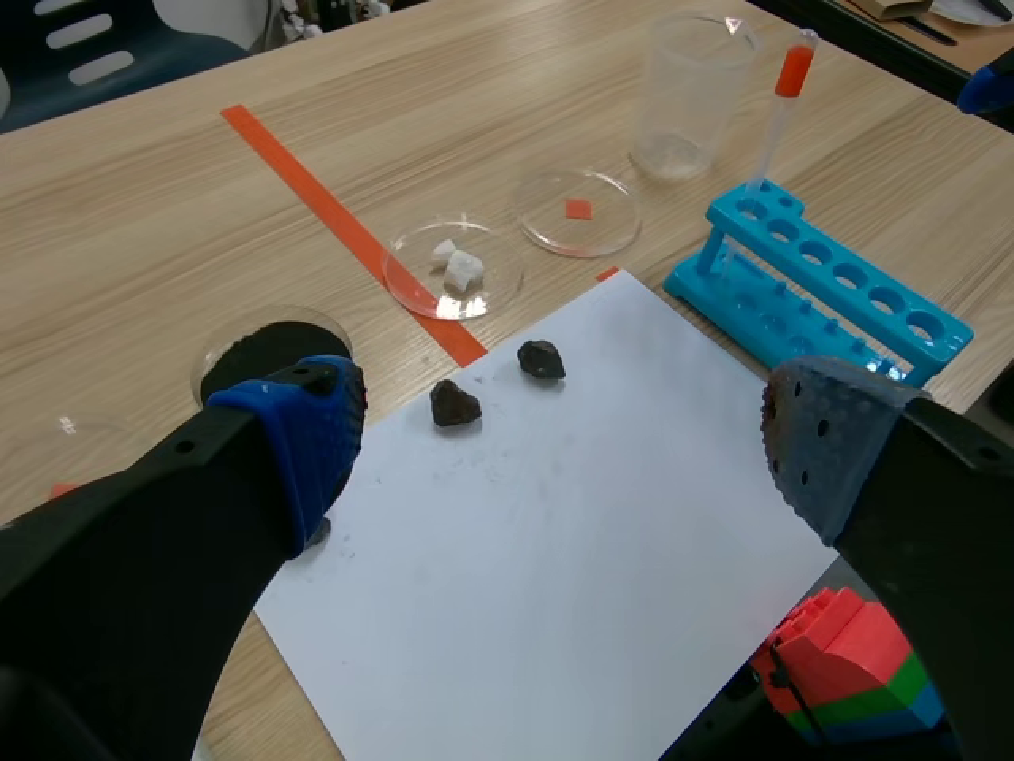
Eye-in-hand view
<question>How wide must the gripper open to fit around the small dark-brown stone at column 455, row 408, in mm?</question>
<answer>The small dark-brown stone at column 455, row 408: about 24 mm.</answer>
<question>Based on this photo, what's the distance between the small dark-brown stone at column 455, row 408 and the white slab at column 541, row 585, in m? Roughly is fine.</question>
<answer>The distance is about 0.10 m.</answer>
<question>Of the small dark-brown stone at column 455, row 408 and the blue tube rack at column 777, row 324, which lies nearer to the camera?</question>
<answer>It looks like the small dark-brown stone is nearer.</answer>
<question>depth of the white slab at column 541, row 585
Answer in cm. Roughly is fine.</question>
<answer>I'd say 30 cm.</answer>
